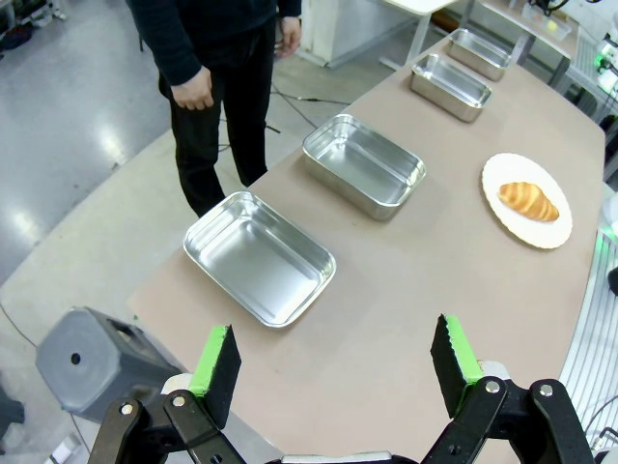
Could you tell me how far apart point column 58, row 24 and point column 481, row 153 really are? Close to 4.175m.
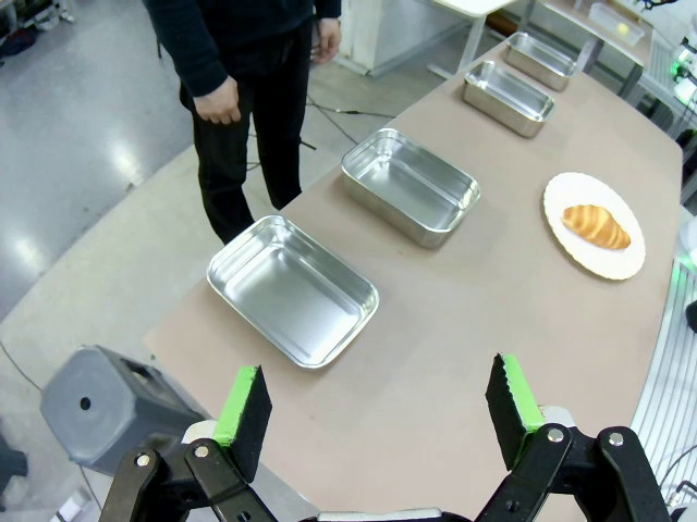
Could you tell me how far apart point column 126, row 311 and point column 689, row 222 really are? Close to 1.941m.
